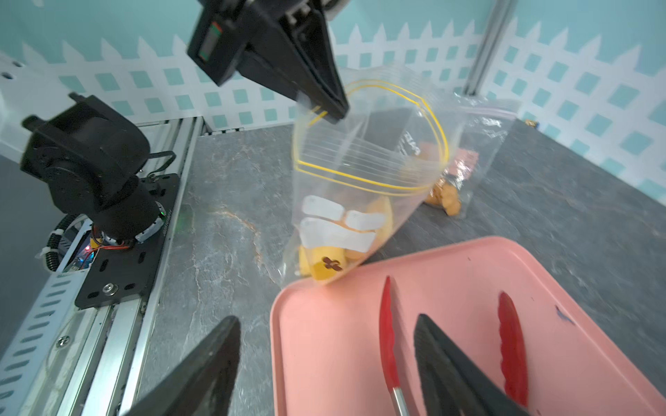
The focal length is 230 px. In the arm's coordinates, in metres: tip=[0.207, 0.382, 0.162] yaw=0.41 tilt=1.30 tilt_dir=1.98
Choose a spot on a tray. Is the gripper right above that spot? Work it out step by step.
Tray: at (449, 282)
Spot straight below the gripper: (327, 407)
Error right in the image: about 0.137 m
Error up in the image: about 0.105 m
Image right, in the arm's axes = (cos(yaw), sin(yaw)) = (cos(0.41), sin(0.41)) = (0.917, 0.399)
Image up, in the arm's axes = (-sin(yaw), cos(yaw)) = (-0.399, 0.917)
Move = error right * image right + error up * image up = 0.137 * (0.917, 0.399) + 0.105 * (-0.399, 0.917) = (0.084, 0.151) m
Goal = tip + move = (0.207, 0.382) + (0.084, 0.151) = (0.291, 0.533) m
Length of the move = sqrt(0.084^2 + 0.151^2) = 0.173 m
Lined up (within 0.02 m)? 0.173 >= 0.02, so no
